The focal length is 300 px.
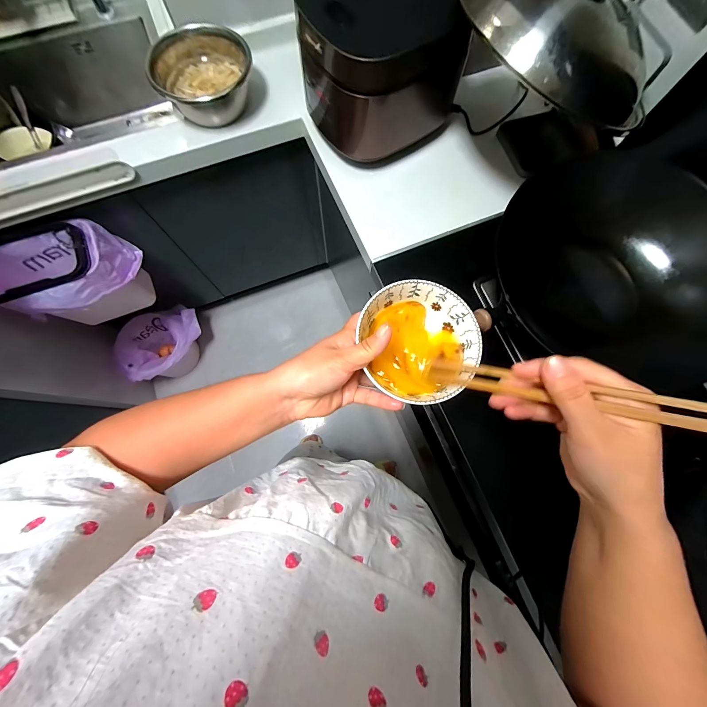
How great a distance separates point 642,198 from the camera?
43.7 cm

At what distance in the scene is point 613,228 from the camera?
46.8 cm

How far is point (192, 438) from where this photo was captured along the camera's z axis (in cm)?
25.5

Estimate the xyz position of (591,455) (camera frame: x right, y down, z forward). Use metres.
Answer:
(0.150, 0.064, 0.189)

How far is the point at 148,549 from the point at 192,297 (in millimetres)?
1280

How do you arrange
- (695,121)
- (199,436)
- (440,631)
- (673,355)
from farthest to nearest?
(695,121) > (673,355) > (199,436) > (440,631)

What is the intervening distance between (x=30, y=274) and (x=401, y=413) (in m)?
1.202

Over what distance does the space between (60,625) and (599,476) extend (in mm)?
289

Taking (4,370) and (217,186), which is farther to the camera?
(217,186)

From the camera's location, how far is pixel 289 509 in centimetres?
22.0

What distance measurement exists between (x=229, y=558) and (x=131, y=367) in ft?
4.012

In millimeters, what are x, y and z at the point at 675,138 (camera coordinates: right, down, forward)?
(602, -403, 561)

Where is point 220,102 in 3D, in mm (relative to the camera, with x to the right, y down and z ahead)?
(-292, -550, 658)

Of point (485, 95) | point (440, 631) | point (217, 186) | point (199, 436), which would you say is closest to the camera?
point (440, 631)

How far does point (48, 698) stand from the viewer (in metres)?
0.113

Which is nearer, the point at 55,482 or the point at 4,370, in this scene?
the point at 55,482

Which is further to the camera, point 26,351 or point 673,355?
point 26,351

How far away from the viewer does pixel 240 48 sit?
63.4cm

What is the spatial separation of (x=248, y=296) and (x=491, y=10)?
3.985ft

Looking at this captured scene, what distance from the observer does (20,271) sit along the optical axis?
2.523 feet

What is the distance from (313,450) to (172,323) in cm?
82.4

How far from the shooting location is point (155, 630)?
0.140m

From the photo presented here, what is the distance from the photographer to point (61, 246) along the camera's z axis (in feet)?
2.505
